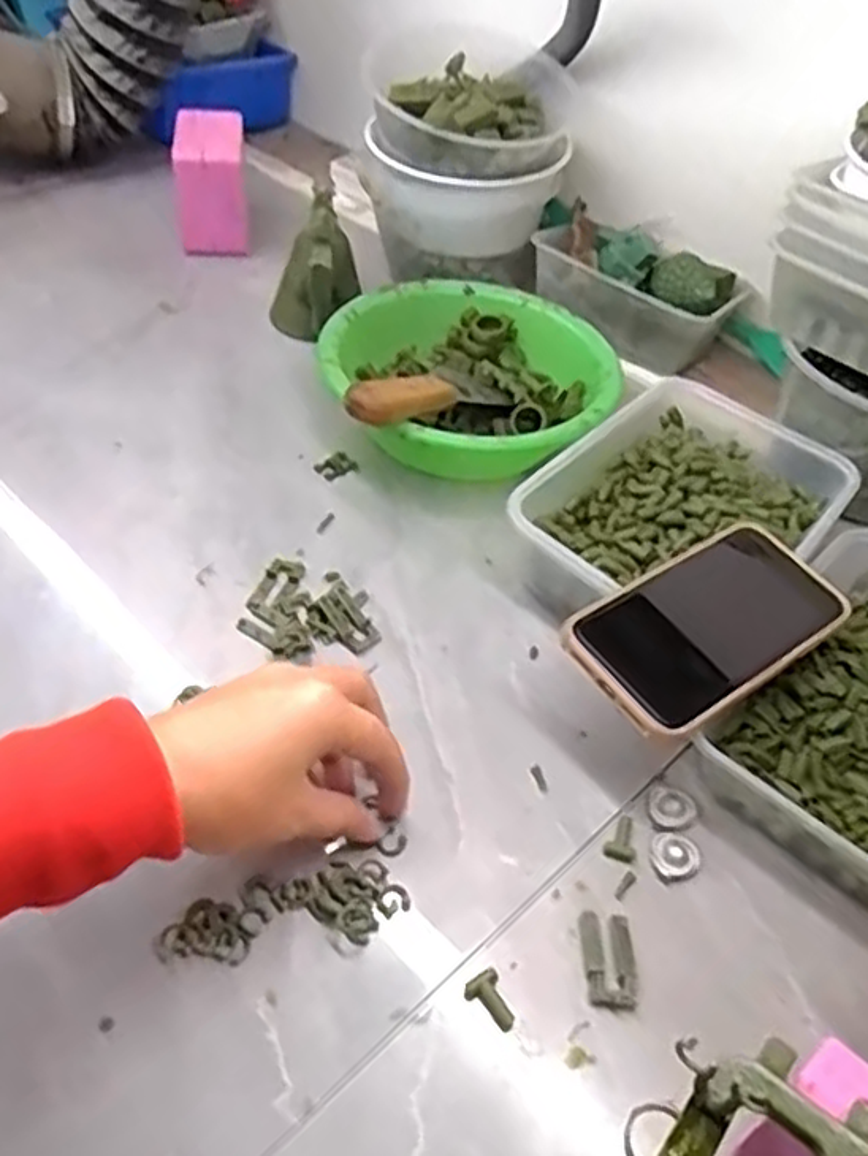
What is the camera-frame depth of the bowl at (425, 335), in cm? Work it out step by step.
Edge pixels: (323, 380), (624, 380)
Physical size parallel to the image plane ~ 21.1 cm
Size in the image = 624 - 323 = 301 px
Focal length ~ 930 px
Distance from the camera = focal length * physical size / size in the image = 930 * 21.1 / 301 = 65.2 cm
